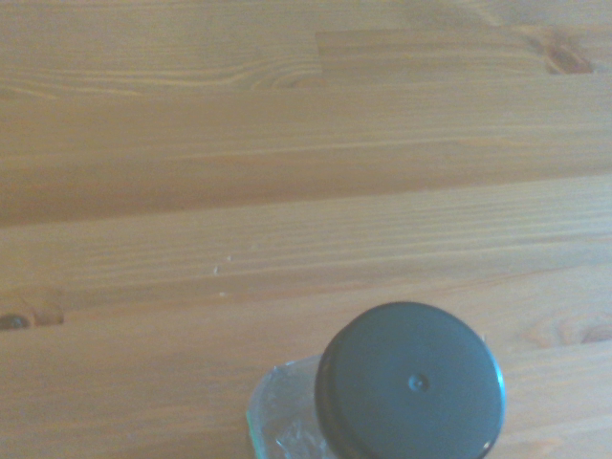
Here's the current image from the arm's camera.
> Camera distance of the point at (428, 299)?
About 34 centimeters from the camera.
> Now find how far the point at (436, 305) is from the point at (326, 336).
Just about 7 centimeters.
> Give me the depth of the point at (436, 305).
Close to 34 centimeters.
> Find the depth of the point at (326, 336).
Around 32 centimeters.
